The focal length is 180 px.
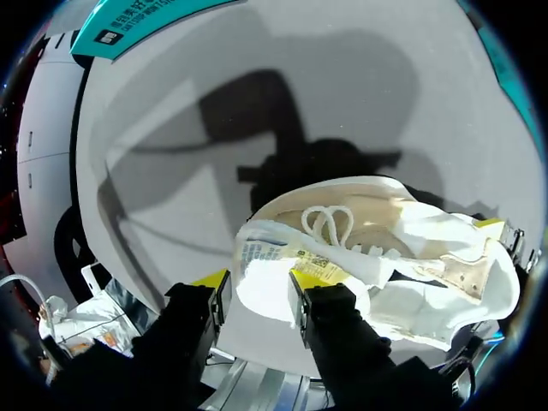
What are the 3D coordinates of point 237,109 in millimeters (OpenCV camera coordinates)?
(-30, -96, 162)

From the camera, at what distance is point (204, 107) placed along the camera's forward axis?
171 millimetres

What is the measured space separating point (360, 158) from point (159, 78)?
277mm

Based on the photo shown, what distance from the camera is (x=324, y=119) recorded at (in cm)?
14.2

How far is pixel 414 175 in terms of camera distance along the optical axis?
127mm

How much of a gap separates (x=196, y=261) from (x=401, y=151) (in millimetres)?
273

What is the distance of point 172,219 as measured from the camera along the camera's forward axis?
0.732 ft

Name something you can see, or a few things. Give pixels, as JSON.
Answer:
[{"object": "tongue", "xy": [266, 256]}]

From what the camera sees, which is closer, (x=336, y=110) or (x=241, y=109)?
(x=336, y=110)

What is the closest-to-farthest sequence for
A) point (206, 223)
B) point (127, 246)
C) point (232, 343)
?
point (206, 223) → point (232, 343) → point (127, 246)

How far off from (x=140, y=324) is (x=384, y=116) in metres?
1.330

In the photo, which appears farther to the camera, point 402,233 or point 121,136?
point 121,136

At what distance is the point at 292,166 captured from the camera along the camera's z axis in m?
0.162

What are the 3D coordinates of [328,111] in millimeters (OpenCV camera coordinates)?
(53, -82, 139)

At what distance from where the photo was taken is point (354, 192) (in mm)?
138

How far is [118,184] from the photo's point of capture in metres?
0.253

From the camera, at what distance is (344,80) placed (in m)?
0.126

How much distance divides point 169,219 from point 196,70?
199 mm
